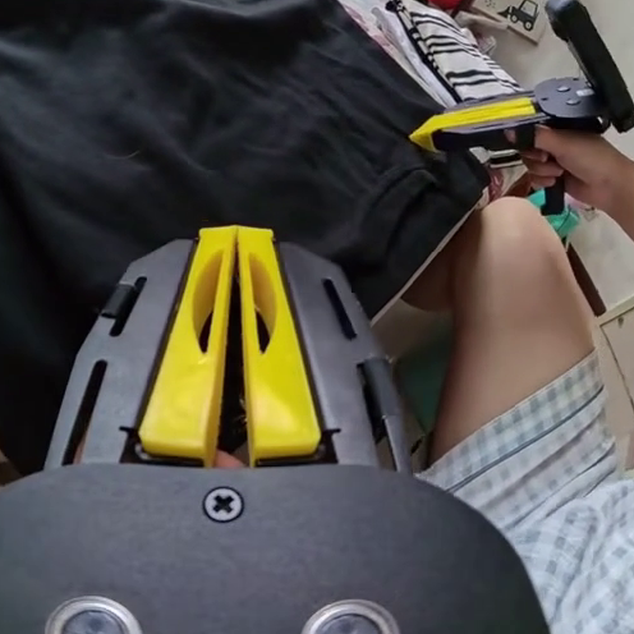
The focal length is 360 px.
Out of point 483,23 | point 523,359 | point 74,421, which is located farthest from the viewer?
point 483,23

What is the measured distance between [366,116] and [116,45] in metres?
0.259

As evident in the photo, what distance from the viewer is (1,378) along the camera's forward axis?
12.4 centimetres

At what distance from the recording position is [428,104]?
0.442 metres

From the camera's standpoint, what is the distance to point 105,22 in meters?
0.177

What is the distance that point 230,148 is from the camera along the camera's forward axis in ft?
0.744

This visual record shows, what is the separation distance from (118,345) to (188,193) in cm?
14.8

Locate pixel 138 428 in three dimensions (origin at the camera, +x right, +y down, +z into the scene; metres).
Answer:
(-0.034, 0.024, 0.065)

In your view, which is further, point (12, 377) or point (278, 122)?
point (278, 122)

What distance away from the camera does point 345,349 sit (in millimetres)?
87

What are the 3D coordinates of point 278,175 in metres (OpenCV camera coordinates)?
(-0.026, -0.100, 0.242)

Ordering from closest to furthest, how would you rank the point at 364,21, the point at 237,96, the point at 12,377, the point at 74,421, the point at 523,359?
the point at 74,421 < the point at 12,377 < the point at 237,96 < the point at 523,359 < the point at 364,21

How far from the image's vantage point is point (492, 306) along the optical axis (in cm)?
43.8

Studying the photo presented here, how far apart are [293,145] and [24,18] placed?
243mm

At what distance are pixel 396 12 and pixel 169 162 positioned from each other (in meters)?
0.675

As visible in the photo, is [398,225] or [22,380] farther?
[398,225]

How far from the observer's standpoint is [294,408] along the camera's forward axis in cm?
7.5

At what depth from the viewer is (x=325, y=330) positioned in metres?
0.089

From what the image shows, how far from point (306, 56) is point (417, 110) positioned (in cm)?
16.9

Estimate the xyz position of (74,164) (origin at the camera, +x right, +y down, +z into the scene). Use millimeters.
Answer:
(-130, -78, 151)

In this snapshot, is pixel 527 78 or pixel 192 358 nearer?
pixel 192 358

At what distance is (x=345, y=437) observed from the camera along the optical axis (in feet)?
0.237

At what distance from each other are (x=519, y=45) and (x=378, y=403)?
248.1 centimetres
